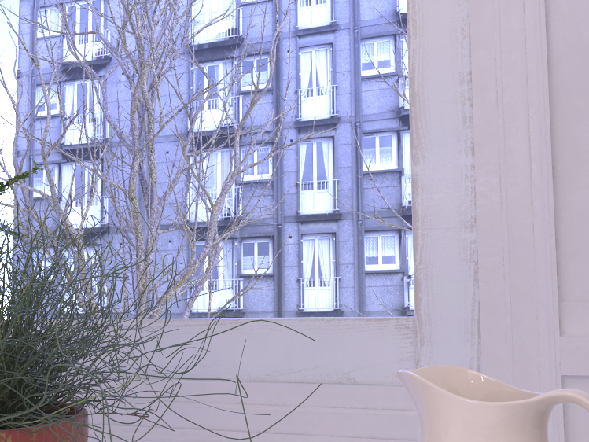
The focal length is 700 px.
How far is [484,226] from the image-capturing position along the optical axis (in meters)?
1.08

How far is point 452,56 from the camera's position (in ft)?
3.81

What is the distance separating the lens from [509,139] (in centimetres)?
108

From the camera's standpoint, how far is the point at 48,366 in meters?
0.59

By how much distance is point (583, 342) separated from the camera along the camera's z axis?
994 mm

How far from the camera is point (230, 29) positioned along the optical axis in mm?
5059

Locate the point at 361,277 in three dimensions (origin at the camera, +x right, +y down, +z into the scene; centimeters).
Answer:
(43, 37, 453)

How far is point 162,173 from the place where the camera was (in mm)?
5089

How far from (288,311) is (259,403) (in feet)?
11.5

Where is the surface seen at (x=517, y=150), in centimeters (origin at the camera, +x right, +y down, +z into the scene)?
(34, -11, 107)

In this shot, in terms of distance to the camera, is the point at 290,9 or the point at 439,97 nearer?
the point at 439,97

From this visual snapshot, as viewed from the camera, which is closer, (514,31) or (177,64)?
(514,31)

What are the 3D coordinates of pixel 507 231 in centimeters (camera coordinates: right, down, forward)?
(32, 2, 106)

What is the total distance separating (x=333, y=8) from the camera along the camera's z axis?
15.8 feet

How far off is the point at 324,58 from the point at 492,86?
150 inches

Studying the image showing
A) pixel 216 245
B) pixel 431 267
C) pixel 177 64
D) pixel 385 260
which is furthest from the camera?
pixel 177 64

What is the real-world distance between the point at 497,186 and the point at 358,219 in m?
3.51

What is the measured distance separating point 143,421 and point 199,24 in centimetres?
434

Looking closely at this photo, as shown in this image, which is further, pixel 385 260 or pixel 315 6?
pixel 315 6

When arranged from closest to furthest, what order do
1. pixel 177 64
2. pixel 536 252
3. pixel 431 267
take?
pixel 536 252 < pixel 431 267 < pixel 177 64

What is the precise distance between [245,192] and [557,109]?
387 cm

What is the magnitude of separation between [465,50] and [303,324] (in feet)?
1.72

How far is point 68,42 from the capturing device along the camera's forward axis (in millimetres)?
3616
